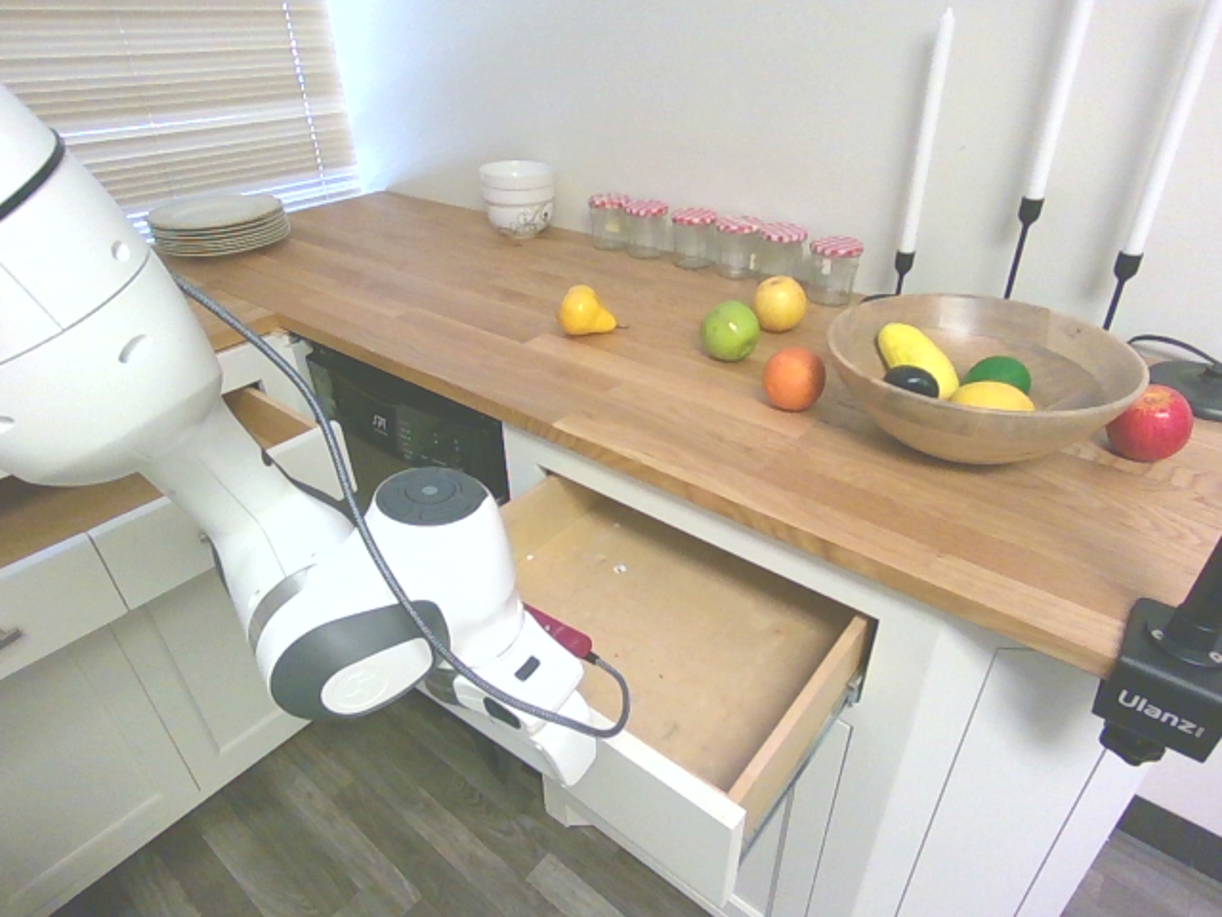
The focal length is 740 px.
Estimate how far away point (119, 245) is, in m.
0.287
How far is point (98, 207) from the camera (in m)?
0.282
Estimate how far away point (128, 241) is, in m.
0.293
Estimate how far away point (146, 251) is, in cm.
30.3
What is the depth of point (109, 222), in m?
0.286
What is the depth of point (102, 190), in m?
0.290
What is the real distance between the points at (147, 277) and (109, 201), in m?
0.031
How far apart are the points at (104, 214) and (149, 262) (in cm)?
2.4
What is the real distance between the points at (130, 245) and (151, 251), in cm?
1.6
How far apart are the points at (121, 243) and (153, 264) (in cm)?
1.7
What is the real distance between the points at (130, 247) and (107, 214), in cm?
1.3
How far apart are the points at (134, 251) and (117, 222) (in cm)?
1.2
